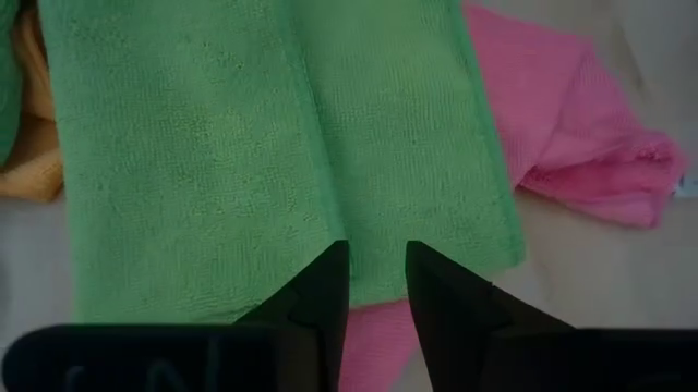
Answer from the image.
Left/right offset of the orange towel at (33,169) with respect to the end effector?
Left 6.1 in.
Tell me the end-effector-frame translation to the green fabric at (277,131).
Left 1.7 in, up 1.2 in, forward 2.2 in.
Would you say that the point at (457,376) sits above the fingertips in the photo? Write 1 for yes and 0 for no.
0.
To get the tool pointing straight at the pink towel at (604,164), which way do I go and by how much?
Right 4.6 in, up 0.4 in.
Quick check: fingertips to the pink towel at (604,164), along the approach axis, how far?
About 3.0 in.
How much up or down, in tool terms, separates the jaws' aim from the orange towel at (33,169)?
Up 0.6 in.
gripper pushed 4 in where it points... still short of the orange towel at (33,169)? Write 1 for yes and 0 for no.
0
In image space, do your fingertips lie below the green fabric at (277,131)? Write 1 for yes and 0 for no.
1.
